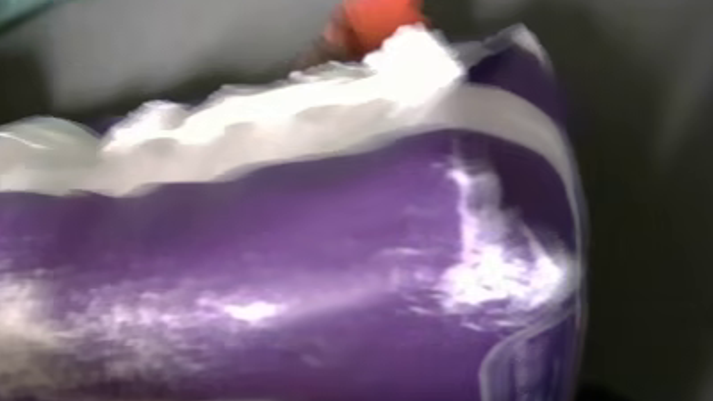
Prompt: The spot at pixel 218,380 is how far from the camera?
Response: Approximately 68 mm.

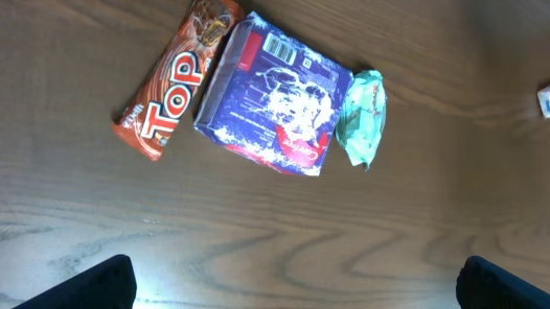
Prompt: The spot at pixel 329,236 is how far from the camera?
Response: Approximately 419 mm.

